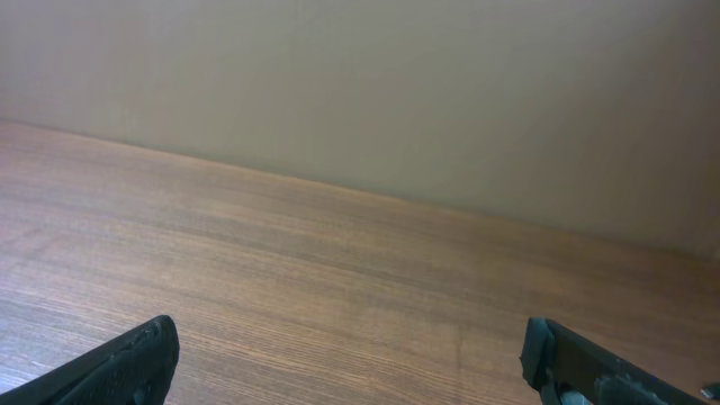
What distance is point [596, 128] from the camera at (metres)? ~0.554 metres.
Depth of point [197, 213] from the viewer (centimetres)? ~49.4 centimetres.
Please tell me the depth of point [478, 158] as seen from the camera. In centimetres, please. ~59.9 centimetres.
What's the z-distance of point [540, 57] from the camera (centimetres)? ~52.6 centimetres.
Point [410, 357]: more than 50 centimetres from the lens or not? No.
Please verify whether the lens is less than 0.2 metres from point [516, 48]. No.
